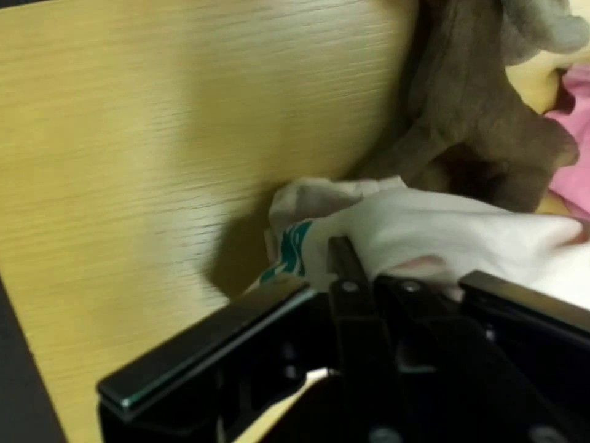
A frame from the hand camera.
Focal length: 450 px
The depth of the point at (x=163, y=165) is 11.6 inches.
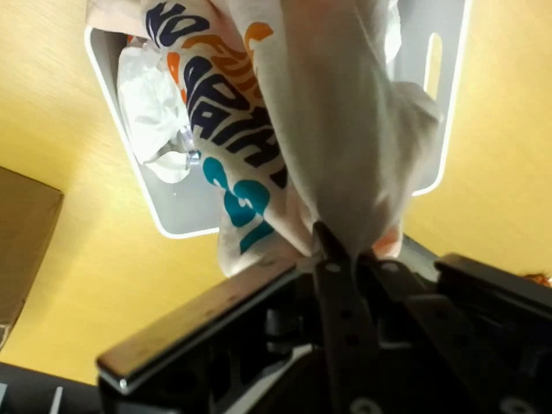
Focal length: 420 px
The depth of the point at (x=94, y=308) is 33.8 inches.
